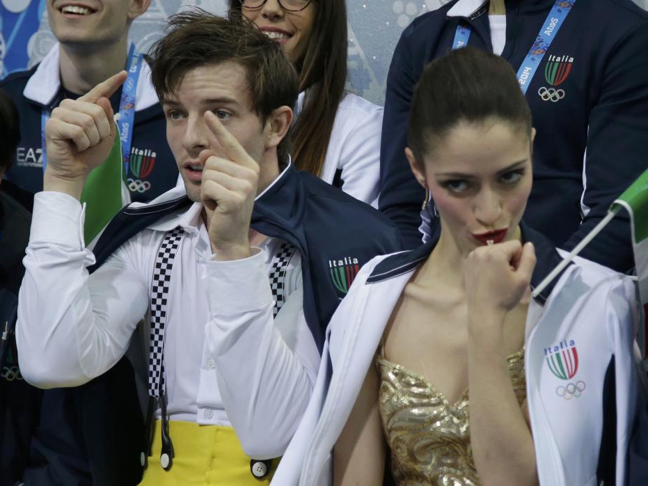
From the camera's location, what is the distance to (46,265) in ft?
15.0

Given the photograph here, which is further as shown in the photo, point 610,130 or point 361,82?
point 361,82

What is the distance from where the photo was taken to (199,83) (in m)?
4.80

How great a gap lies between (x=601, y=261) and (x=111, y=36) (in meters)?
2.64

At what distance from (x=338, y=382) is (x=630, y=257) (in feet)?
3.83

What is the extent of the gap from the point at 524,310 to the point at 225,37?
1.30m

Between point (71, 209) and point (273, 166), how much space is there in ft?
1.92

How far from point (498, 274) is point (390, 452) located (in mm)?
716

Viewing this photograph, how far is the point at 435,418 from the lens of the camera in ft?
12.7

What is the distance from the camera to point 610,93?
512 centimetres

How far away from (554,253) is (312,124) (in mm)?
2331

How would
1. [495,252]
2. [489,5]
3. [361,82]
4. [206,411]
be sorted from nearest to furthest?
1. [495,252]
2. [206,411]
3. [489,5]
4. [361,82]

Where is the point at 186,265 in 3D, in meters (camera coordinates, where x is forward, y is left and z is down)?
(4.87, 0.33, 0.05)

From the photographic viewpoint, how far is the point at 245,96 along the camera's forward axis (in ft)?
16.0

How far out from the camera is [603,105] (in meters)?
5.12

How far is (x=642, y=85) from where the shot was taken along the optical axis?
506 centimetres

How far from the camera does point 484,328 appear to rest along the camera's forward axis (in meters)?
3.54

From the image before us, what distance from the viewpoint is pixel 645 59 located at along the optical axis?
16.7 ft

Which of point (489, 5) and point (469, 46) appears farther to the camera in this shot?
point (489, 5)

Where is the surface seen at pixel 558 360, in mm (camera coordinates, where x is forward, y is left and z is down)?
(3668, -422, 211)

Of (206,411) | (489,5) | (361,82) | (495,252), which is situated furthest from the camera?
(361,82)

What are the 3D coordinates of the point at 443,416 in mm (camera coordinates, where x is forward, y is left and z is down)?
(3873, -227, 330)
